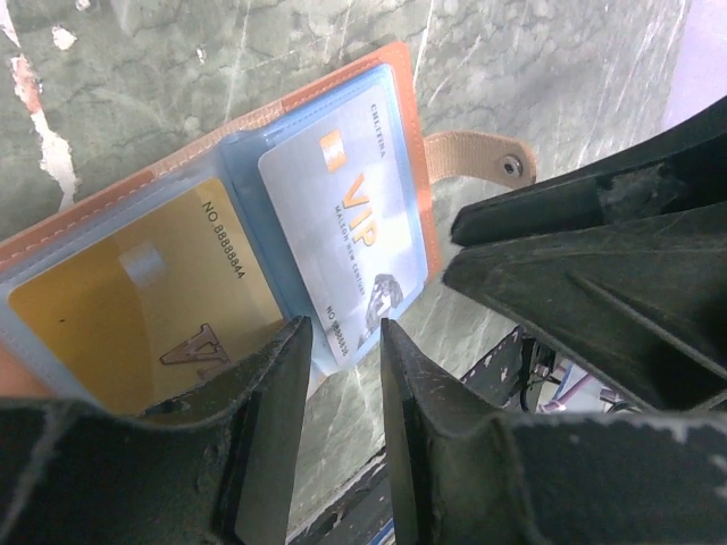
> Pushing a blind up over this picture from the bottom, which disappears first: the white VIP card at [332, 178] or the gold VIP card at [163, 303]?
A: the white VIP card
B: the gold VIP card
B
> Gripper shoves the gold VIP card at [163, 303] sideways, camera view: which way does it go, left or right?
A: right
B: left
B
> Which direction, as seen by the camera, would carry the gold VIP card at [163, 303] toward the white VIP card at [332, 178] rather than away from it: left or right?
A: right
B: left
A
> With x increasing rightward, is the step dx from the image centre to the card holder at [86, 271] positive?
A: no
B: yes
A
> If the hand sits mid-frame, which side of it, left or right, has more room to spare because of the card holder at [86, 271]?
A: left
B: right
B
